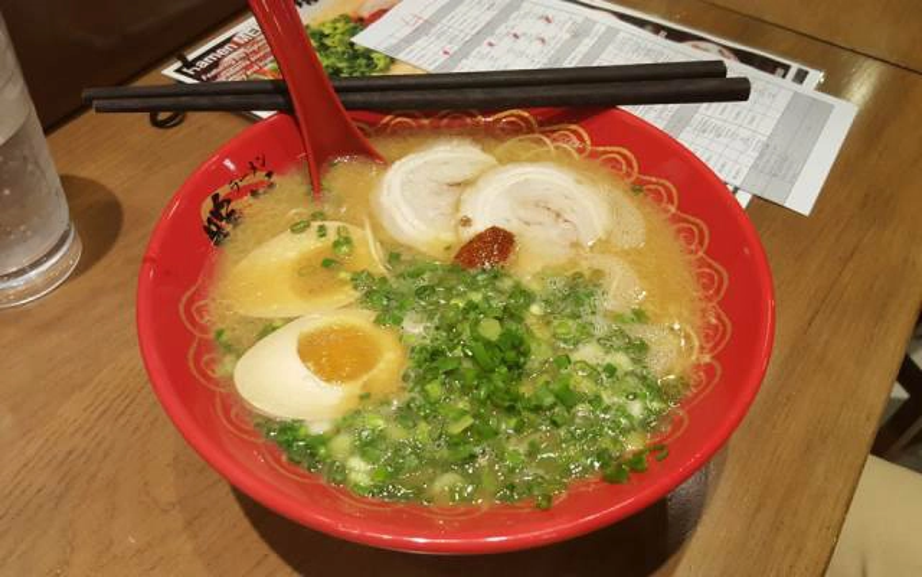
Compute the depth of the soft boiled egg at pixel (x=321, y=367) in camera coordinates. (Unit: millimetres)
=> 359 millimetres
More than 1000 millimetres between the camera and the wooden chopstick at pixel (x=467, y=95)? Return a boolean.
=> false
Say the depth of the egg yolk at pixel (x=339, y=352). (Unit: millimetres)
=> 364 millimetres
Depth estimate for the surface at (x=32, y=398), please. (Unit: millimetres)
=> 394 millimetres
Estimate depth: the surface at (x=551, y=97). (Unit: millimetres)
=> 420 millimetres
